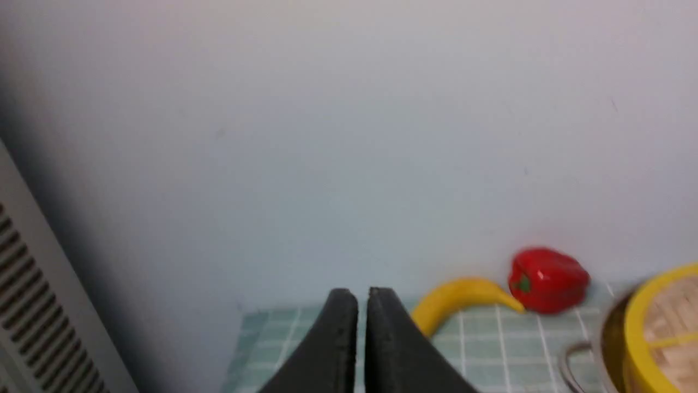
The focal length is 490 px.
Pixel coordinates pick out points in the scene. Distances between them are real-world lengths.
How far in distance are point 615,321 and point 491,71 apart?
0.292m

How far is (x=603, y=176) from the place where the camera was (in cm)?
59.0

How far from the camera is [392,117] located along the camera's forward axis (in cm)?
58.1

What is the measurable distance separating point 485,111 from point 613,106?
5.43 inches

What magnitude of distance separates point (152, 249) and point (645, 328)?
0.613 meters

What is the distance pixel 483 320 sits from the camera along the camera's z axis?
635mm

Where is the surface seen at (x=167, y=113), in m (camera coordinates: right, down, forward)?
(-0.225, -0.109, 0.606)

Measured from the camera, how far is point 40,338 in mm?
529

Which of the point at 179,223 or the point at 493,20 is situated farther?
the point at 179,223

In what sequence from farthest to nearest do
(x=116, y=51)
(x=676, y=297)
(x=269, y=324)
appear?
(x=269, y=324) > (x=116, y=51) > (x=676, y=297)

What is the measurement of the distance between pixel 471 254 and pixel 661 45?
0.320 m

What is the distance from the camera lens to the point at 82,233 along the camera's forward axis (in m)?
0.709

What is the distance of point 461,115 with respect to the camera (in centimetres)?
57.2

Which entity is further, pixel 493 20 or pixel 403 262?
pixel 403 262

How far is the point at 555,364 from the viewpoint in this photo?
552mm

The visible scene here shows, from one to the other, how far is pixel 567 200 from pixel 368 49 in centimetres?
30.4

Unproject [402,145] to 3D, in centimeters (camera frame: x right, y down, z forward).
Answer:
(6.3, -6.9, 59.7)

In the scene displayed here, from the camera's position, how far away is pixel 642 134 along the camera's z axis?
56.2cm

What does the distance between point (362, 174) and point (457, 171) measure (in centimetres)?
11.8

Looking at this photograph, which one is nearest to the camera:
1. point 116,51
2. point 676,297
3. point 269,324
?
point 676,297

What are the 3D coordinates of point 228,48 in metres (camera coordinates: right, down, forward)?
(-0.138, -0.175, 0.559)

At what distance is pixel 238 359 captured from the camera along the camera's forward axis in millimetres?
674
